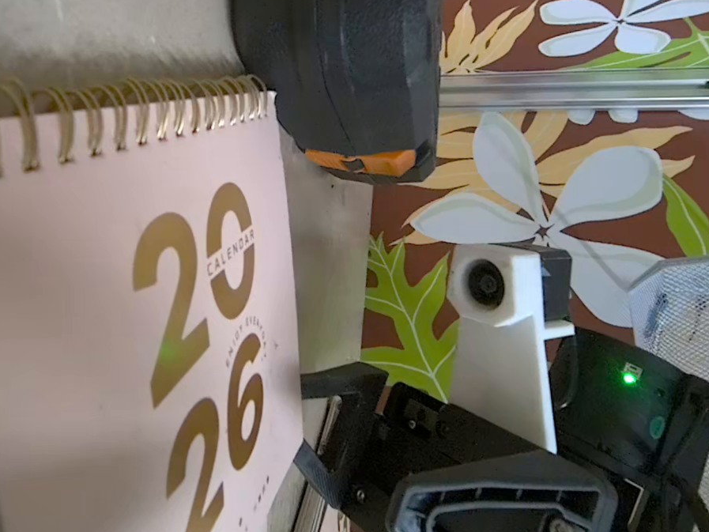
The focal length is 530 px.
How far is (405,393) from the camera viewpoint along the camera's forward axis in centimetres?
29.8

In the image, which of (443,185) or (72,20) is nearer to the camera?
(72,20)

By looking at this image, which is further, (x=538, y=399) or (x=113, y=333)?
(x=538, y=399)

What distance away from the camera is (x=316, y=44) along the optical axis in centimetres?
16.9

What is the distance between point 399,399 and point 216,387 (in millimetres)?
173

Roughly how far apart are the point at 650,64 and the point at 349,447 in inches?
21.60

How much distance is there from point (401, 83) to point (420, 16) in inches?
0.92

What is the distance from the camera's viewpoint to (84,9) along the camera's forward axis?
0.096 metres

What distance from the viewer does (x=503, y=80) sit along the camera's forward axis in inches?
25.94

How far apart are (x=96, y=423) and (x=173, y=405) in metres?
0.027

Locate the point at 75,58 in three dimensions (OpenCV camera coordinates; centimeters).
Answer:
(-5.6, -3.9, 9.5)

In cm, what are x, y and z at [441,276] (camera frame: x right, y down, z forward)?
(9.4, 0.9, 66.1)

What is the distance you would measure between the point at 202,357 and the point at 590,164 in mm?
621

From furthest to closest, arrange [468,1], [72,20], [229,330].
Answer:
[468,1]
[229,330]
[72,20]

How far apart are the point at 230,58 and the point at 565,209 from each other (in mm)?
549

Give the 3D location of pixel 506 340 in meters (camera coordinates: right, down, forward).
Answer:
(0.062, 0.029, 0.255)

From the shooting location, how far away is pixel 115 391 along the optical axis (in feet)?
0.314

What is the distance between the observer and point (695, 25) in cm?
55.9

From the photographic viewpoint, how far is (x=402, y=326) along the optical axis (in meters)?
0.656

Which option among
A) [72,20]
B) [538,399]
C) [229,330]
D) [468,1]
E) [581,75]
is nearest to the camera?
[72,20]

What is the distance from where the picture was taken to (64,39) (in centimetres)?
9.1

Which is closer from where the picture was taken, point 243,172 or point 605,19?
point 243,172

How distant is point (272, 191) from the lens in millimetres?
188
